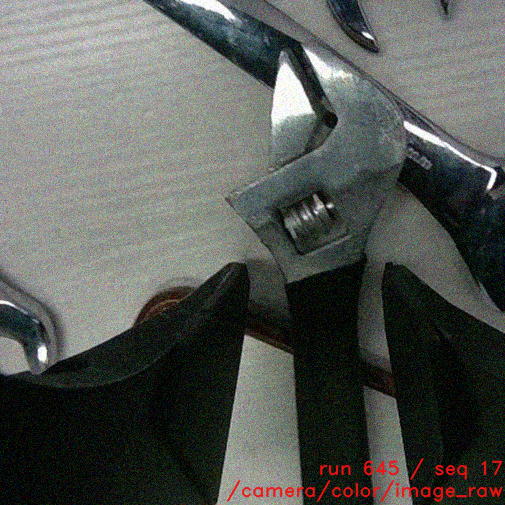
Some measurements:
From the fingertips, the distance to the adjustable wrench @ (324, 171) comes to 1.4 inches.
